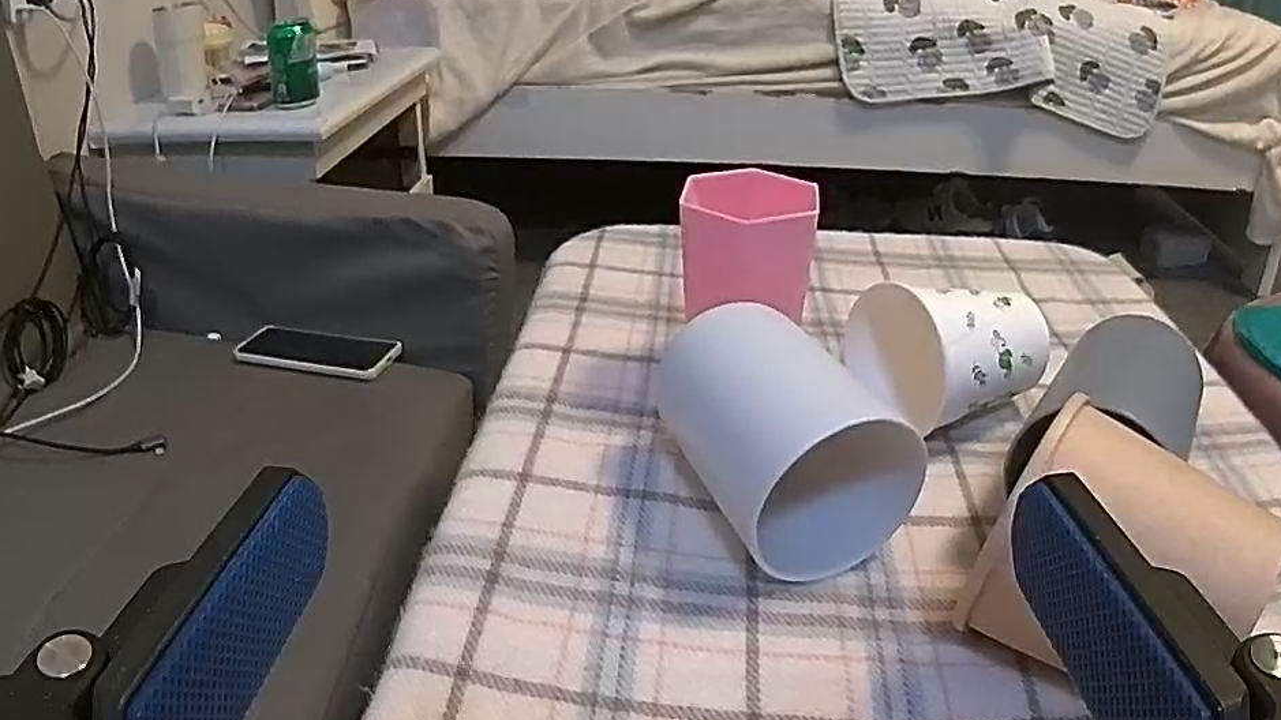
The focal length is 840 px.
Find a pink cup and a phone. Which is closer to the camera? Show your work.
Pink cup: pixel (723, 262), depth ≈ 36.9 cm
Phone: pixel (337, 355), depth ≈ 76.5 cm
Compare the depths: 36.9 < 76.5
Closer: pink cup
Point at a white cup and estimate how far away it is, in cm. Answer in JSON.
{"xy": [936, 355], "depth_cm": 33.4}
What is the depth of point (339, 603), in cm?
50.3
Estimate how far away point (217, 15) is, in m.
1.278
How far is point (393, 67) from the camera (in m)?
1.242
